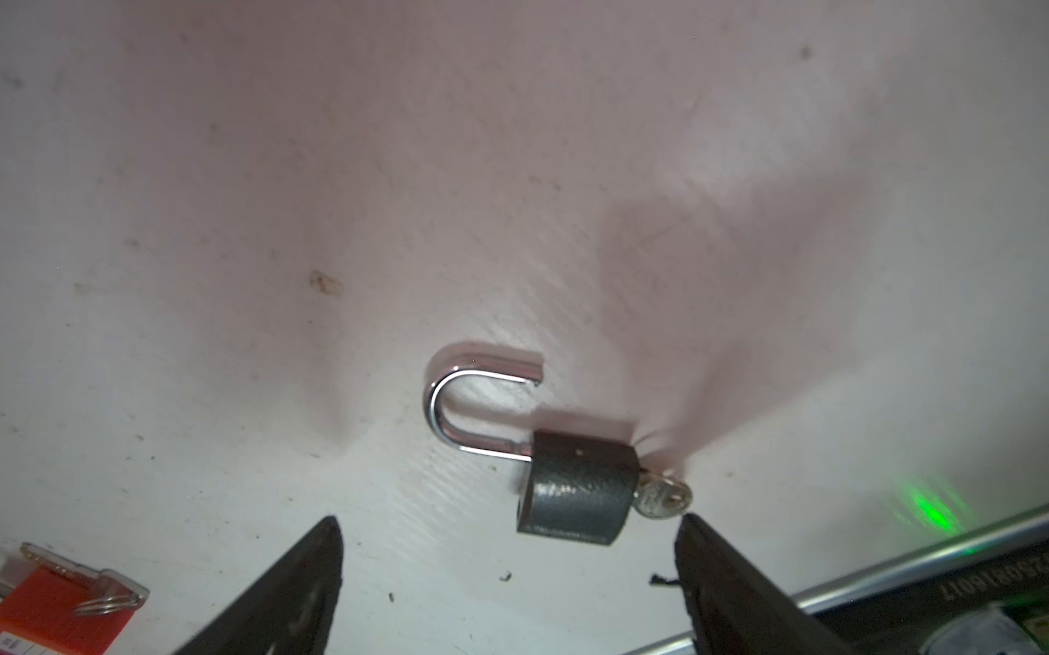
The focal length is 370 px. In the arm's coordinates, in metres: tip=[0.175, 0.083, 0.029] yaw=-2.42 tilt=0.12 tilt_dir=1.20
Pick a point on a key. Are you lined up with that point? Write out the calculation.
Key: at (661, 498)
Where the gripper would land: (506, 467)
Error right in the picture ≈ 0.047 m
Error up in the picture ≈ -0.005 m
Picture right, in the arm's axes = (cos(yaw), sin(yaw)) = (cos(-2.42), sin(-2.42)) = (-0.751, -0.661)
Picture up, in the arm's axes = (-sin(yaw), cos(yaw)) = (0.661, -0.751)
Move = error right × picture right + error up × picture up = 0.047 × (-0.751, -0.661) + (-0.005) × (0.661, -0.751) = (-0.039, -0.027) m
Target = tip + move = (0.175, 0.083) + (-0.039, -0.027) = (0.136, 0.056) m
Length of the move = √((-0.039)² + (-0.027)²) = 0.047 m
Lined up (within 0.02 m)? 0.047 ≥ 0.02, so no
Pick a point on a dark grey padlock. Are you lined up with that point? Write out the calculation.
Dark grey padlock: at (579, 487)
Where the gripper would land: (506, 467)
Error right in the picture ≈ 0.021 m
Error up in the picture ≈ 0.006 m, after correcting for the viewing angle (in raw pixels, the point is below the landing spot)
Picture right, in the arm's axes = (cos(yaw), sin(yaw)) = (cos(-2.42), sin(-2.42)) = (-0.751, -0.661)
Picture up, in the arm's axes = (-sin(yaw), cos(yaw)) = (0.661, -0.751)
Move = error right × picture right + error up × picture up = 0.021 × (-0.751, -0.661) + 0.006 × (0.661, -0.751) = (-0.012, -0.018) m
Target = tip + move = (0.175, 0.083) + (-0.012, -0.018) = (0.163, 0.065) m
Length of the move = √((-0.012)² + (-0.018)²) = 0.022 m
Lined up (within 0.02 m)? 0.022 ≥ 0.02, so no
